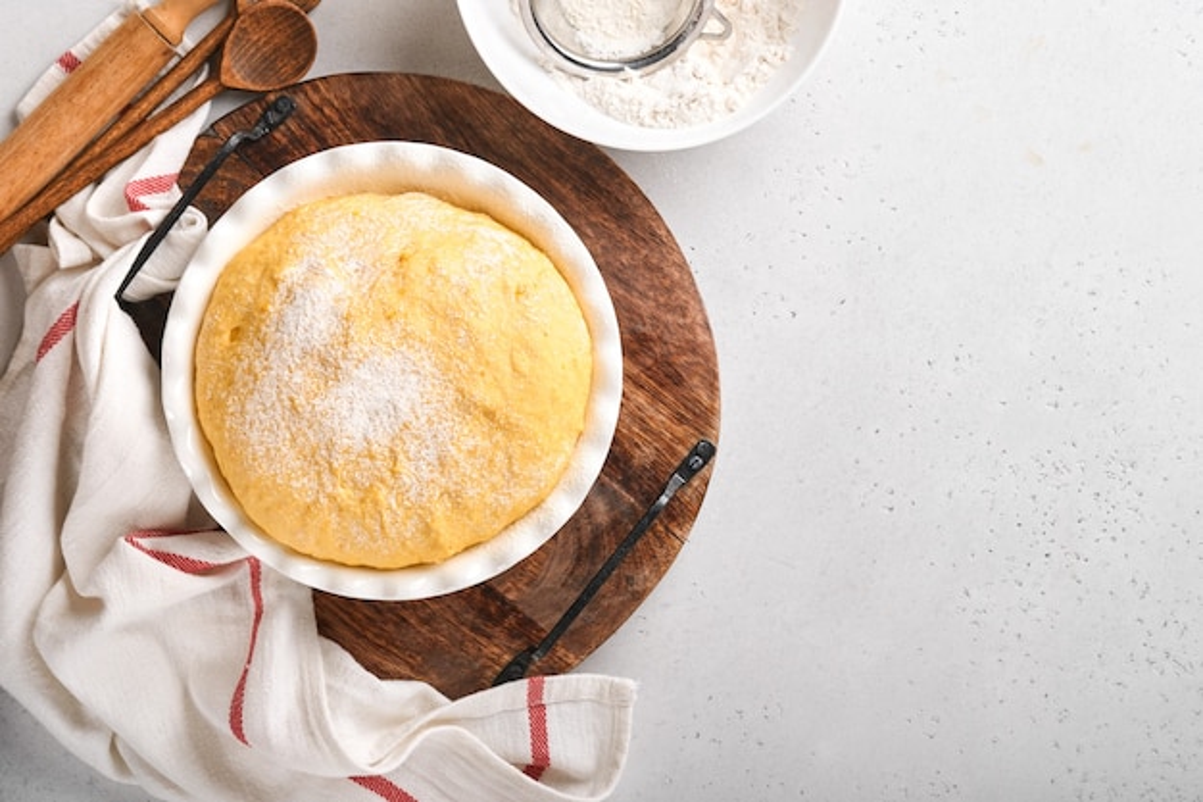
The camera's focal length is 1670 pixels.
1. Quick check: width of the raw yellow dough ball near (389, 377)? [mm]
That'd be about 226 millimetres.
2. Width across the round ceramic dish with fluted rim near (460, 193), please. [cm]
About 27.0 centimetres across.
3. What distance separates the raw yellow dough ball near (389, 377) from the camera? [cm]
I'd say 95.1 centimetres.
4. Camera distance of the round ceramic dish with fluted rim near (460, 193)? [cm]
100.1 centimetres, roughly.
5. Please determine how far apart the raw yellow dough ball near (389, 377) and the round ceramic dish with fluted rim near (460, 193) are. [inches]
approx 5.0 inches
